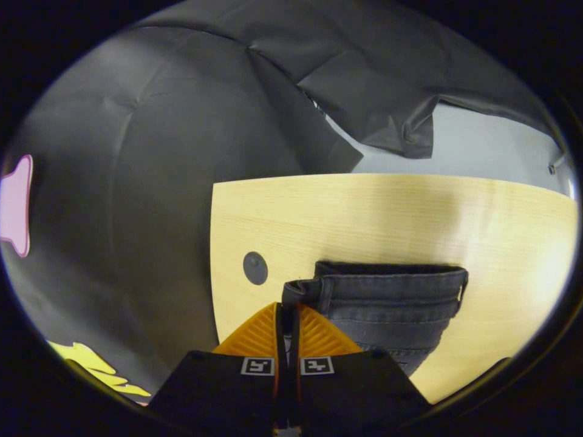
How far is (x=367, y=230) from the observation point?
17.7 cm

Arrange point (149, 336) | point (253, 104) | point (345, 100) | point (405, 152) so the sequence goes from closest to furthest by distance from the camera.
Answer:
point (149, 336), point (253, 104), point (345, 100), point (405, 152)

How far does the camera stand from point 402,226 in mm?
156

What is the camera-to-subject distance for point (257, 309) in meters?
0.272

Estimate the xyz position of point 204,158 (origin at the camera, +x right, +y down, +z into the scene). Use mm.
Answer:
(-159, -128, 320)

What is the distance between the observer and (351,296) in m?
0.160

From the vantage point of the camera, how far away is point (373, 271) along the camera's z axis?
16.6cm

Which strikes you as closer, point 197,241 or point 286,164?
point 197,241

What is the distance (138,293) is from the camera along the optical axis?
0.723ft

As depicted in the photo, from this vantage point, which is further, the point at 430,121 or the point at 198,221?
the point at 430,121

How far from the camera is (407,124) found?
0.690 meters

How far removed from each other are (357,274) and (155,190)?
317 mm

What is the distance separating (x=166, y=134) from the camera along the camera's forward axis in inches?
10.02

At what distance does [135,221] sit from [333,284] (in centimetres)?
29.5

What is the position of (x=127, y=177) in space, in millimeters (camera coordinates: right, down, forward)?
(-253, -75, 215)

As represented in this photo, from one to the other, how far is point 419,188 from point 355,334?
0.166 metres

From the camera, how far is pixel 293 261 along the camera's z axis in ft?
0.758

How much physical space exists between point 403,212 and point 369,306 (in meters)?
0.101

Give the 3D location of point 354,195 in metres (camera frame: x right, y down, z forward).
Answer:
(0.063, -0.026, 0.185)

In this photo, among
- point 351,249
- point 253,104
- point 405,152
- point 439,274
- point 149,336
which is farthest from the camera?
point 405,152

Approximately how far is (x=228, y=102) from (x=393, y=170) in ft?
2.563

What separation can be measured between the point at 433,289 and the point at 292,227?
0.171 meters

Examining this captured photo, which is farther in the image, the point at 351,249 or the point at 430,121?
the point at 430,121
